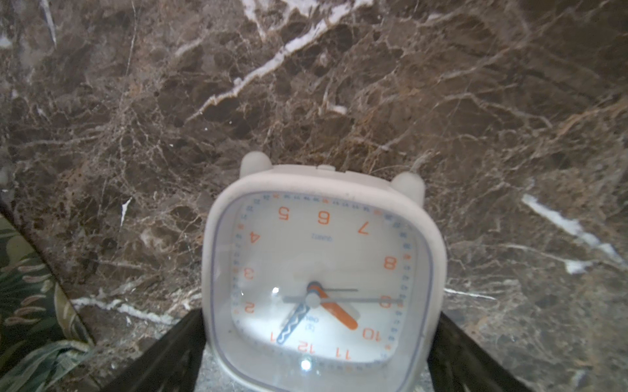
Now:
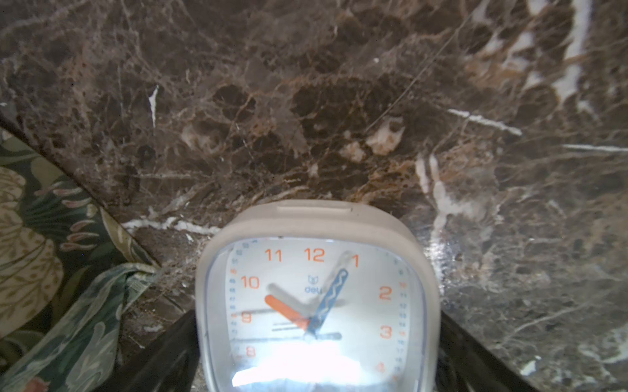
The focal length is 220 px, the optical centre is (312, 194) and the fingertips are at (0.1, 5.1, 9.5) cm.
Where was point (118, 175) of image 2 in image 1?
[81, 258]
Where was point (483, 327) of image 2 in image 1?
out of view
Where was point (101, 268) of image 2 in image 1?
[36, 344]
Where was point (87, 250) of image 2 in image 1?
[29, 324]
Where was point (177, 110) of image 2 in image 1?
[142, 217]
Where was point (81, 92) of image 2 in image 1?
[71, 192]
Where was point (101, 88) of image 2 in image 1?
[88, 192]
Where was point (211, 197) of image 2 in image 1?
[154, 287]
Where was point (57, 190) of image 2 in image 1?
[22, 267]
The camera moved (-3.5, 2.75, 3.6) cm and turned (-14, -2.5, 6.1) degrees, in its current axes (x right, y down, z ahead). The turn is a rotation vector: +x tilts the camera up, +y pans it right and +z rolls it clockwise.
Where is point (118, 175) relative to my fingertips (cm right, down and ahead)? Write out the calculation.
Same point in image 1: (81, 258)
Lens distortion: small, but non-square pixels can throw off triangulation
Depth ≈ 12.1 cm
Right of the camera = (x − centre x) × depth / focal length = (118 − 312) × 12.1 / 220 = -10.7 cm
Down from the camera = (y − centre y) × depth / focal length = (175 − 194) × 12.1 / 220 = -1.0 cm
Offset = (right, down, depth) − fingertips = (-10.7, -1.0, 12.1) − (0.1, 5.1, 9.5) = (-10.8, -6.1, 2.6) cm
Is that point where the fingertips would close? no
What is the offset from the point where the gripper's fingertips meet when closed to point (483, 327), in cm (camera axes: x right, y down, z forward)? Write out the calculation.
Same point in image 1: out of view, so can't triangulate
Depth ≈ 11.9 cm
Right of the camera ≈ 9.3 cm
Down from the camera ≈ 6.7 cm
Offset = (right, down, depth) − fingertips = (9.3, 6.7, 11.9) − (0.1, 5.1, 9.5) = (9.2, 1.6, 2.4) cm
Is that point where the fingertips would close? no
